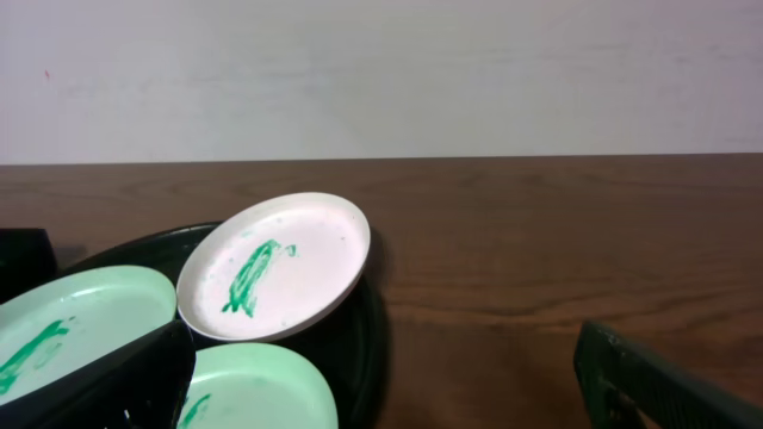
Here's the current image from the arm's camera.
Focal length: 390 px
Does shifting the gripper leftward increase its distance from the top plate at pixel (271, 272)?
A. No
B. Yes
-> A
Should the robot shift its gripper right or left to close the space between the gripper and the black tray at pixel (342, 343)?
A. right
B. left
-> B
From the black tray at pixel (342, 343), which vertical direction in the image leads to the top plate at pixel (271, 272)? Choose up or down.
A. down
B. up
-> B
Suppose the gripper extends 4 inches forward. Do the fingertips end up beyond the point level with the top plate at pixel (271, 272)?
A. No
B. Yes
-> A
